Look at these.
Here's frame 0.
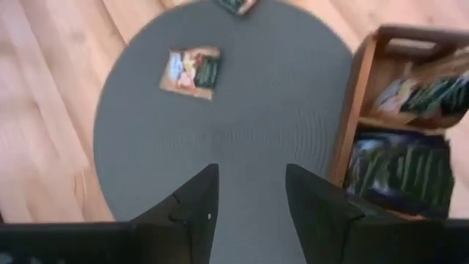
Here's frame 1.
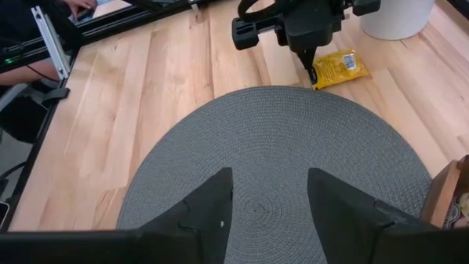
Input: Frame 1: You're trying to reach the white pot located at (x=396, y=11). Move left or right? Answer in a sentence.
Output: To line up with the white pot located at (x=396, y=11), the gripper must shift right.
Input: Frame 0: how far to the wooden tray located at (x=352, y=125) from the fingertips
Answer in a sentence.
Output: The distance from the fingertips to the wooden tray located at (x=352, y=125) is 151 mm.
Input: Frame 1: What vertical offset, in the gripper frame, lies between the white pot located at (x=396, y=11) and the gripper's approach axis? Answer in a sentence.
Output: For the arm to point straight at the white pot located at (x=396, y=11), its up/down shift in the gripper's own frame is 91 mm up.
